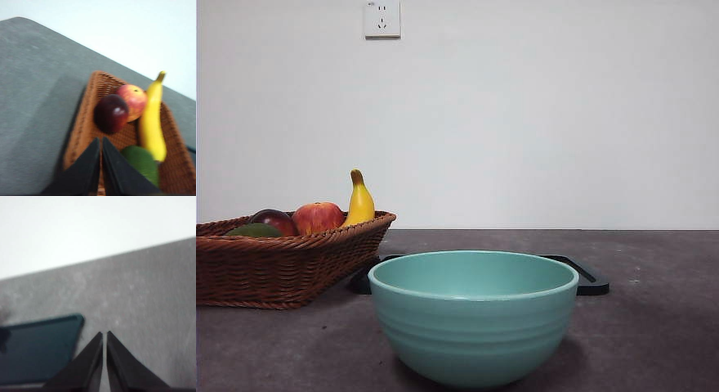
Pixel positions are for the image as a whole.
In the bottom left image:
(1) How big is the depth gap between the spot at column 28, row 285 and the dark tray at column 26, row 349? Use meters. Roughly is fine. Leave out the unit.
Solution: 0.33
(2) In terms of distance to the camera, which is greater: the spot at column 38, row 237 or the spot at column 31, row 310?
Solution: spot at column 38, row 237
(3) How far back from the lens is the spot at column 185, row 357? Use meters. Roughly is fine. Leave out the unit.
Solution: 0.26
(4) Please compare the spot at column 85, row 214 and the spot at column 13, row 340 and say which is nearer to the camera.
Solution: spot at column 13, row 340
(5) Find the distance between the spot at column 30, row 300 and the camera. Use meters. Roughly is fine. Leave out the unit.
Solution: 0.58
